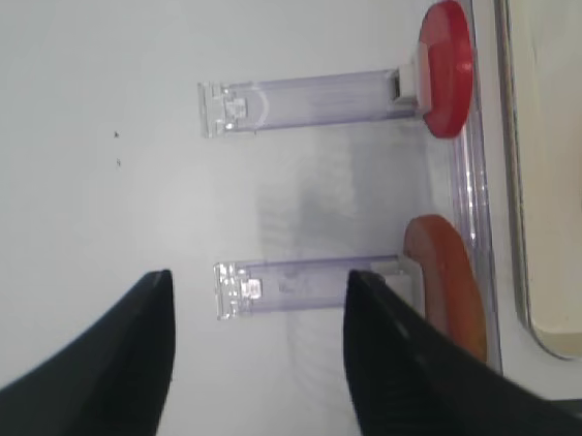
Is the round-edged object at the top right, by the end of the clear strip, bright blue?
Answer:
No, it's red
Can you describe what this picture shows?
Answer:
Dark gripper fingers reach in over a pale surface holding two clear plastic strips, with a red and an orange-red rounded piece at their right ends and part of a cream tray at the right edge.
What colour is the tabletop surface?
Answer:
White or pale grey
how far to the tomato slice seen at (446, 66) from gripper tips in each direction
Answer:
right 10.6 cm, up 2.3 cm, forward 17.9 cm
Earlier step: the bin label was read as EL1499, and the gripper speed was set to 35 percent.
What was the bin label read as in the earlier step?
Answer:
EL1499
